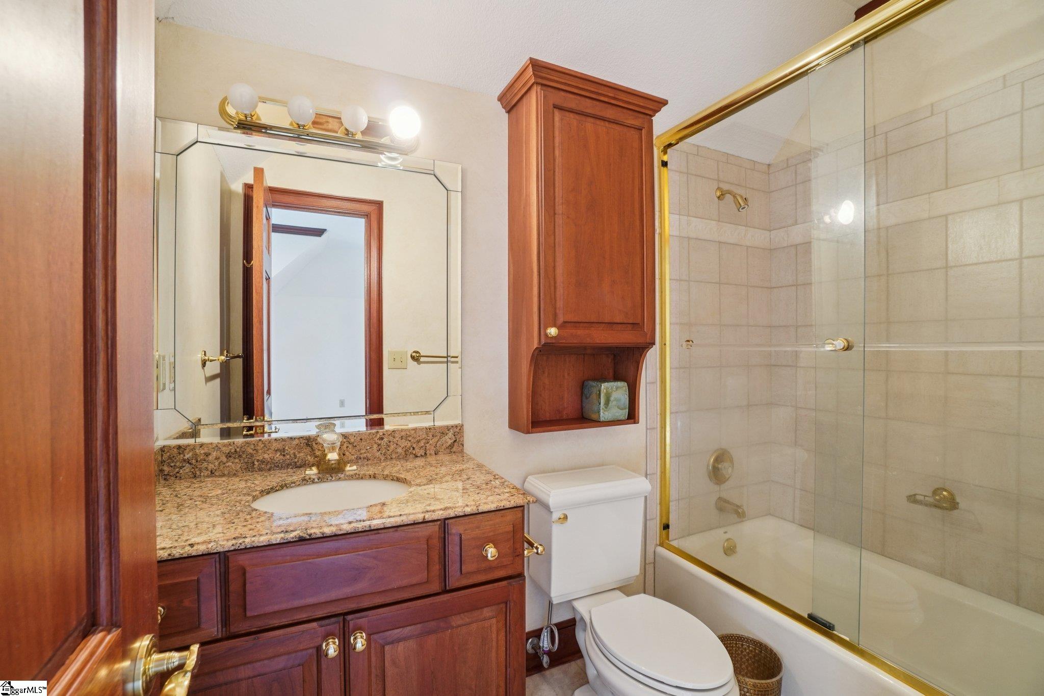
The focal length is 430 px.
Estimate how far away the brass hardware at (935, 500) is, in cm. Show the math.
Edges: (906, 496), (958, 503)
Physical span ~ 19.7 cm
Span in the image = sqrt((958 - 906)**2 + (503 - 496)**2) = 52 px
Distance from the camera = focal length * physical span / span in the image = 430 * 19.7 / 52 = 162.9 cm
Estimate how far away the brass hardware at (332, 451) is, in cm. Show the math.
Edges: (331, 422), (331, 473)
Physical span ~ 15.3 cm
Span in the image = 473 - 422 = 51 px
Distance from the camera = focal length * physical span / span in the image = 430 * 15.3 / 51 = 129.0 cm
